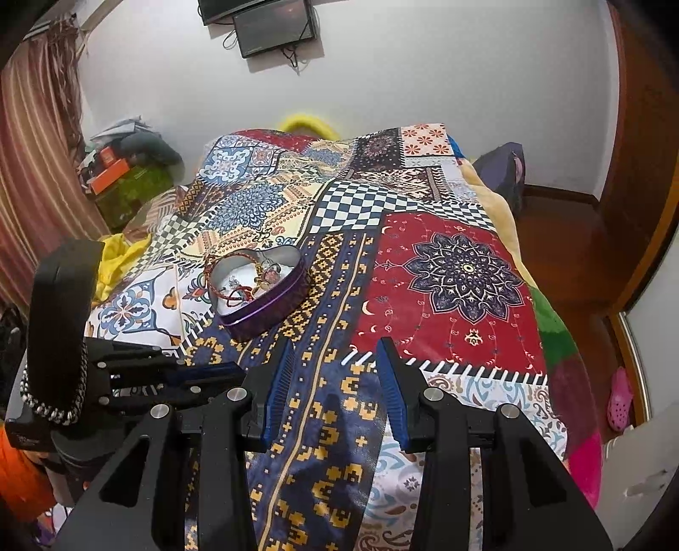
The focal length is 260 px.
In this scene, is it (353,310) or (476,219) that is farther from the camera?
(476,219)

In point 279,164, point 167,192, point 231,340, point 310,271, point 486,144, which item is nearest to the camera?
point 231,340

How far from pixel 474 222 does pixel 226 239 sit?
332mm

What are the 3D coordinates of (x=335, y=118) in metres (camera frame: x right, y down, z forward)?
(0.023, -0.872, 1.218)

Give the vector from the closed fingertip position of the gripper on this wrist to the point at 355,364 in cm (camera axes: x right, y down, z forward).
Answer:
(1.5, 2.0, 3.9)

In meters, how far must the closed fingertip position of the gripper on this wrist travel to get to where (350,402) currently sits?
0.048

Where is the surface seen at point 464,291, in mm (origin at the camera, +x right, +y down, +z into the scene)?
(113, 9, 202)

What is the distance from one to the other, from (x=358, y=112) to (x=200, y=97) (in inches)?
37.65

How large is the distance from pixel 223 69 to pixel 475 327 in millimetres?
1644

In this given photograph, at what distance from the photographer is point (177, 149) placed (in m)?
1.411

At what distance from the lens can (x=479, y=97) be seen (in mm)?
959

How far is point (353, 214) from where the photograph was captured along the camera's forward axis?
0.329m

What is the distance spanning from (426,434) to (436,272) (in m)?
0.183

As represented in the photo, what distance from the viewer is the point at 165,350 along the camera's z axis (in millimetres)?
202

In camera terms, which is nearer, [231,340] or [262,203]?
[231,340]

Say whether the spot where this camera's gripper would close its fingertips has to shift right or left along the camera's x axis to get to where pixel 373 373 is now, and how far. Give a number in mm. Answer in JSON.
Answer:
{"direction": "right", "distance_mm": 26}

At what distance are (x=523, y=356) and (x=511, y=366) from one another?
0.055 feet

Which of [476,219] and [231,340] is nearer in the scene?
[231,340]

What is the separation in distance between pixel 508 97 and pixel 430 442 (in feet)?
5.303

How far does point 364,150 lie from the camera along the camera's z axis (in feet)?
2.182

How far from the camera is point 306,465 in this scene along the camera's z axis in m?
0.131

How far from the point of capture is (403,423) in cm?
7.0

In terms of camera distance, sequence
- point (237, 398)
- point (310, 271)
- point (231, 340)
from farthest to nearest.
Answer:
point (310, 271) > point (231, 340) > point (237, 398)

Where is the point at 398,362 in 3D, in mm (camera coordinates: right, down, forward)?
(26, 32, 96)

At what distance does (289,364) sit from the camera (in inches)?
4.24

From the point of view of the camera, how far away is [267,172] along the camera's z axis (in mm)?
581

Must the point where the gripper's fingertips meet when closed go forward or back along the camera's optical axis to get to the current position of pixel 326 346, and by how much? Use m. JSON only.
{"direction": "forward", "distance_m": 0.058}
